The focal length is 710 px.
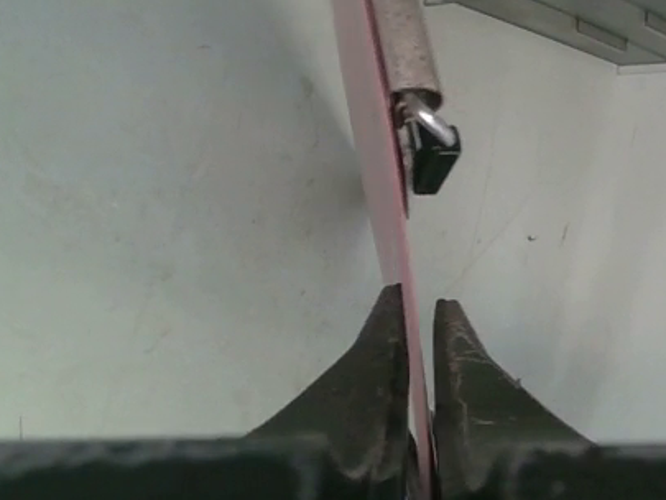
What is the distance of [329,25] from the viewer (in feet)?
1.303

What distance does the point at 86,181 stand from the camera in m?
0.327

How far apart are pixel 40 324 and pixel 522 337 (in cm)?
35.7

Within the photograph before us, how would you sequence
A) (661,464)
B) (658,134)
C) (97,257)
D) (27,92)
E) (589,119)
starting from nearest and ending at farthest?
(661,464)
(27,92)
(97,257)
(589,119)
(658,134)

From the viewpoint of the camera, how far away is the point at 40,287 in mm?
322

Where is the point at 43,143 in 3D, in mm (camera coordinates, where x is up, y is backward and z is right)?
(45, -315, -120)

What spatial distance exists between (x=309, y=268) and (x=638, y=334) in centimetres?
42.0

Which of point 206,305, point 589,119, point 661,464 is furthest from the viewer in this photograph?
point 589,119

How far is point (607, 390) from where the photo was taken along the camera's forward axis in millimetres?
647

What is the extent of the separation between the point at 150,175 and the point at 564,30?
312mm

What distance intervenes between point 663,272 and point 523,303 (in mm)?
246

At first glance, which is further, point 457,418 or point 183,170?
point 183,170

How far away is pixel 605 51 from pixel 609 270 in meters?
0.199

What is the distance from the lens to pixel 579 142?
57.0 cm

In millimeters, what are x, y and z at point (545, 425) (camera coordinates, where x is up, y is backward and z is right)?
(-21, -81, 25)

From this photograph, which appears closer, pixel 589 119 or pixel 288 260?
pixel 288 260

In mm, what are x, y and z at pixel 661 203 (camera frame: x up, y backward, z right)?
(47, -675, 332)

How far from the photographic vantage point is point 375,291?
444 mm

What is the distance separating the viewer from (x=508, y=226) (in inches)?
20.47

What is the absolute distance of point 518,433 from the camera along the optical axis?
0.257 ft

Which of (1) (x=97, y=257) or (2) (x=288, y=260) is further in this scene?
(2) (x=288, y=260)

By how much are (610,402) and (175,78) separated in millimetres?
512

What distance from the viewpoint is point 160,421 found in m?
0.364
